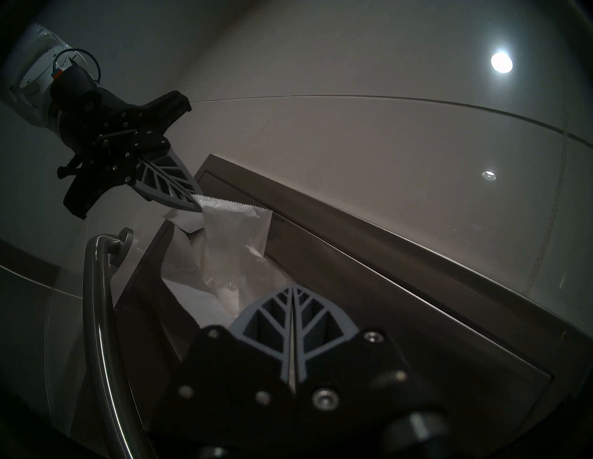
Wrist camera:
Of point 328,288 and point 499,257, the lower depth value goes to point 499,257.
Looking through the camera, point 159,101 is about 18.9 centimeters away.
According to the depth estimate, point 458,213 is 12.7 centimeters from the camera.
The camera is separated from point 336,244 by 15.9 centimeters.
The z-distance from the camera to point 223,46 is 72.5 centimeters.
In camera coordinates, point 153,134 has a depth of 17.6 centimeters.
